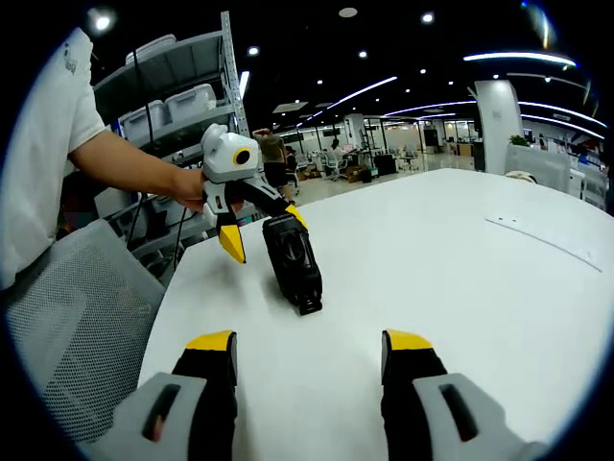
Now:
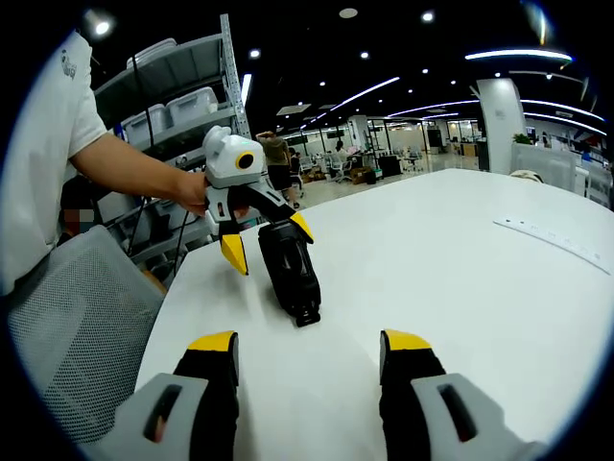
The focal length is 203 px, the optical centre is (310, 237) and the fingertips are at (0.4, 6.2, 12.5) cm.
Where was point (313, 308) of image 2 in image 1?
[316, 297]
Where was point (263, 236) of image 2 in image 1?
[267, 229]
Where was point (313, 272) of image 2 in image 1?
[315, 263]
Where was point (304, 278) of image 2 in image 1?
[306, 268]
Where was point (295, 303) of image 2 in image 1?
[298, 292]
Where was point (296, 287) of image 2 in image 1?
[299, 277]
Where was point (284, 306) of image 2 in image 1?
[287, 296]
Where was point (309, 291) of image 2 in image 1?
[311, 281]
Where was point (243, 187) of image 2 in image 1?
[239, 182]
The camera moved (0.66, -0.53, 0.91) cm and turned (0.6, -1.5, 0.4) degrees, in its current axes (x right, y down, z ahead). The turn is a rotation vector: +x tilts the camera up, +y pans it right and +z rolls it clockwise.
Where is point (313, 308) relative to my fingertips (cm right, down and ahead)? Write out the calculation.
In image 1: (316, 297)
Lens distortion: small
With the camera's turn undone = (316, 297) rotated by (-0.6, 1.5, -0.4) degrees = (322, 299)
Parallax in x = 322 - 313 = 9 px, too small to triangulate
Estimated depth ≈ 18.9 cm
Right of the camera ≈ 0.3 cm
Down from the camera ≈ 6.9 cm
Offset = (right, down, depth) - fingertips = (0.3, 6.9, 18.9) - (0.4, 6.2, 12.5) = (-0.1, 0.7, 6.4) cm
Between the fingers? no
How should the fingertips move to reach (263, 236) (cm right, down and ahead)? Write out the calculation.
In image 1: (267, 229)
Lens distortion: small
With the camera's turn undone = (267, 229) rotated by (-0.6, 1.5, -0.4) degrees = (272, 231)
Parallax in x = 272 - 263 = 9 px, too small to triangulate
Estimated depth ≈ 20.5 cm
Right of the camera = (x - centre x) * depth / focal length = (263 - 310) * 20.5 / 203 = -4.7 cm
Down from the camera = (y - centre y) * depth / focal length = (236 - 237) * 20.5 / 203 = -0.1 cm
Offset = (right, down, depth) - fingertips = (-4.7, -0.1, 20.5) - (0.4, 6.2, 12.5) = (-5.1, -6.3, 8.0) cm
Between the fingers? no
